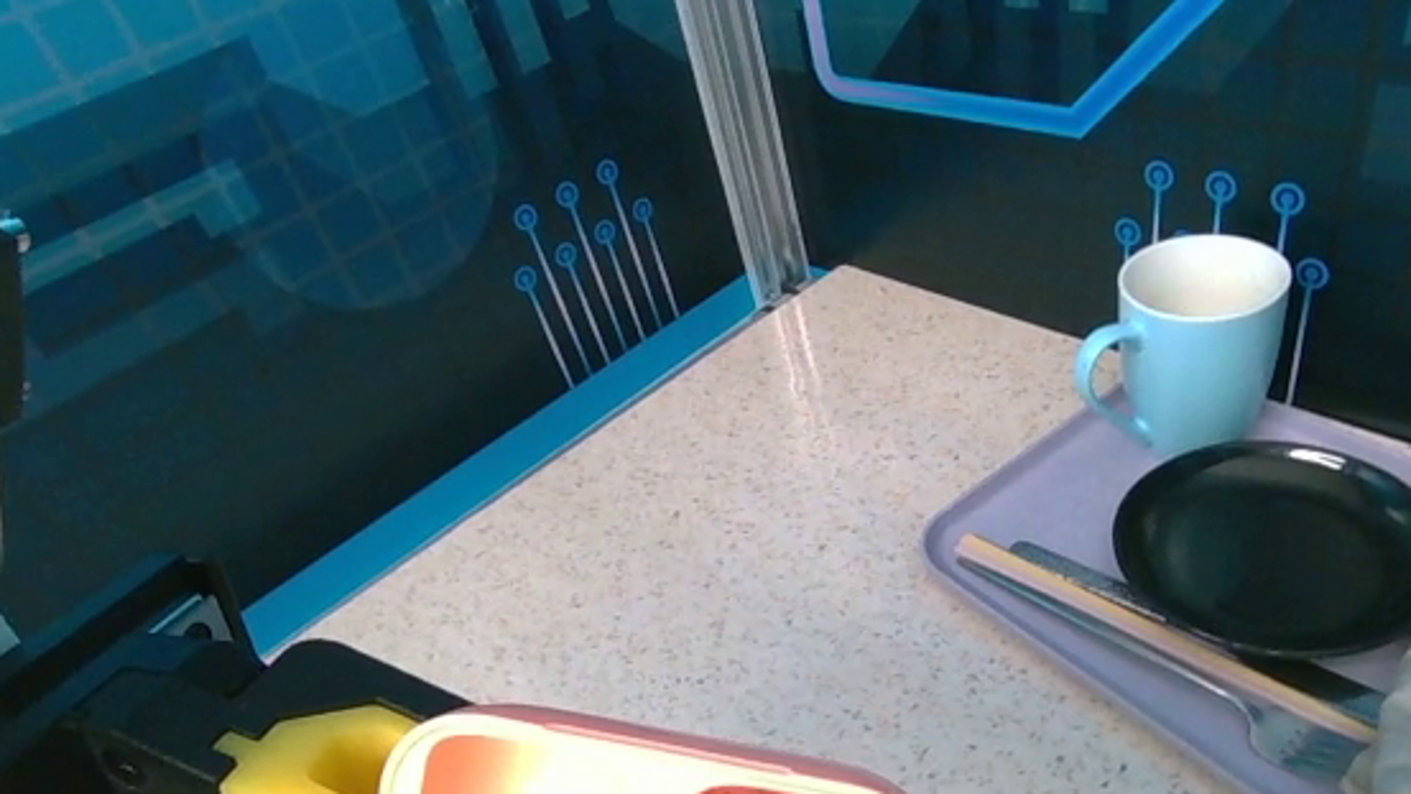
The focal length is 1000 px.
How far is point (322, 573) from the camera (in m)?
0.678
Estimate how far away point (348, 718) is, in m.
0.119
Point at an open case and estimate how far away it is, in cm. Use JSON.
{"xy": [554, 792], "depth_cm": 10.3}
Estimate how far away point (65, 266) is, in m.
0.531
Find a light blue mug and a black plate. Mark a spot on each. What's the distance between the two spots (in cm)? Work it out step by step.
Light blue mug: at (1203, 333), depth ≈ 49.3 cm
Black plate: at (1282, 545), depth ≈ 49.2 cm
Difference in the image plane ≈ 11.2 cm
Depth difference = 49.3 - 49.2 = 0.1 cm
Total distance = sqrt(difference in the image plane^2 + depth difference^2) = sqrt(11.2^2 + 0.1^2) = 11.2 cm
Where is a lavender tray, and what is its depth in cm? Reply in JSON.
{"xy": [1055, 494], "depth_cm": 56.6}
